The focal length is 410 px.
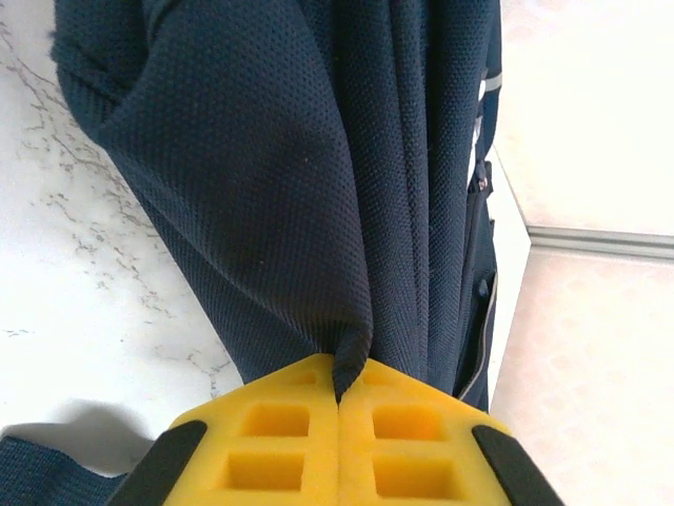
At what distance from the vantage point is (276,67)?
0.076m

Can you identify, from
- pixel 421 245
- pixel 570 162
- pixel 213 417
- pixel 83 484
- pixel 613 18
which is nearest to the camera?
pixel 213 417

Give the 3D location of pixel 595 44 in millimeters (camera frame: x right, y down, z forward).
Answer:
(236, -187, 367)

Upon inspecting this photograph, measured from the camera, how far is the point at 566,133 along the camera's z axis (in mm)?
486

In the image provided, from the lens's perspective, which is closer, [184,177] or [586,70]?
[184,177]

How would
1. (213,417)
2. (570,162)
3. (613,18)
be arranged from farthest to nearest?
(570,162) → (613,18) → (213,417)

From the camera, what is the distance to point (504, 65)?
42.2 centimetres

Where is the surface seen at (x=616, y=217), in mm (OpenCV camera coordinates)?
(430, -53, 619)

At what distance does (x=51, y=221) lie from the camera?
15.4 cm

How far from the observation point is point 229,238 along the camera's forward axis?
8.7cm

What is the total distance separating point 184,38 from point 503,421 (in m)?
0.737

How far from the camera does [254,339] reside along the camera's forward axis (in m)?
0.117

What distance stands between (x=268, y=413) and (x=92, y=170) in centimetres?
13.8

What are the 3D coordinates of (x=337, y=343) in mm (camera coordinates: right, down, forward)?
(1, 20, 90)

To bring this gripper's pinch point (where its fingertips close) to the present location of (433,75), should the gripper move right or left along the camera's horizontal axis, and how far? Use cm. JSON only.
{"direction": "right", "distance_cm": 2.8}

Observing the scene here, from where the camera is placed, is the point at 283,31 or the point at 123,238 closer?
the point at 283,31

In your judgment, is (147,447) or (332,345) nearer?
(332,345)

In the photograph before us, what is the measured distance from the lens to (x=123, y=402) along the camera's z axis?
0.601 feet

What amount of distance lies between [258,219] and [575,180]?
604 mm

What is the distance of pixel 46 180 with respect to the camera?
0.496ft

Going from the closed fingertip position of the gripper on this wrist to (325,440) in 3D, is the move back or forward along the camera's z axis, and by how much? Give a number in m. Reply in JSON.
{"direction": "back", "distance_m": 0.034}

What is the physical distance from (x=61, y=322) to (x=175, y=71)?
0.432 feet

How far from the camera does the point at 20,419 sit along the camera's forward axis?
0.502ft

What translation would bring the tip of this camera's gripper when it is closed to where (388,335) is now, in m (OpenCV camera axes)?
(0.012, -0.009, 0.008)

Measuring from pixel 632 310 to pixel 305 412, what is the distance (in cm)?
73.9

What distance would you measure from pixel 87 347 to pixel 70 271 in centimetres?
3.3

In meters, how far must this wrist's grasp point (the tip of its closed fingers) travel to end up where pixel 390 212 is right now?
0.041
